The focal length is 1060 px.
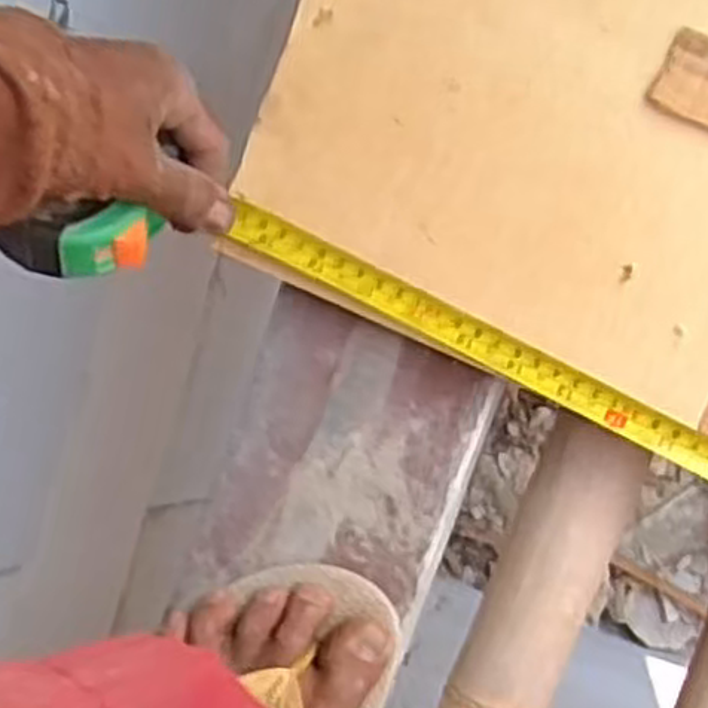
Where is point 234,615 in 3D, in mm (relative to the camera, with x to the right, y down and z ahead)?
(-54, 120, 491)

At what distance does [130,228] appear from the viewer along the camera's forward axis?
1.592 ft

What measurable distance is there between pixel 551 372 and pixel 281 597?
6.35 inches

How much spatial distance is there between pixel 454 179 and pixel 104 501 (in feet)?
1.569

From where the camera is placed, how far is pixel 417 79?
1.589 ft

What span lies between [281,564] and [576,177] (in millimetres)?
225

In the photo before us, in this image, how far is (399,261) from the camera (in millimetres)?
491

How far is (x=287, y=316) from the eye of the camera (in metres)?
0.520

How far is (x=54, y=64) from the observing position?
426 millimetres

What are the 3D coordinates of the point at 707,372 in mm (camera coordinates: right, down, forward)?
(154, 8, 448)

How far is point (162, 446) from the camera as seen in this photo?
88.5 cm

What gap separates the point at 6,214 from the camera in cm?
42.2

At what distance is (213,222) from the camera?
1.650 ft

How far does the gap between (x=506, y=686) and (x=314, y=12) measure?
12.60 inches

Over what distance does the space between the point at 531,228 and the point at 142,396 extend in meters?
0.471

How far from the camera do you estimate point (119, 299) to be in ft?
2.734

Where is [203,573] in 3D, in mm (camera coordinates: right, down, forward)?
(-71, 106, 520)
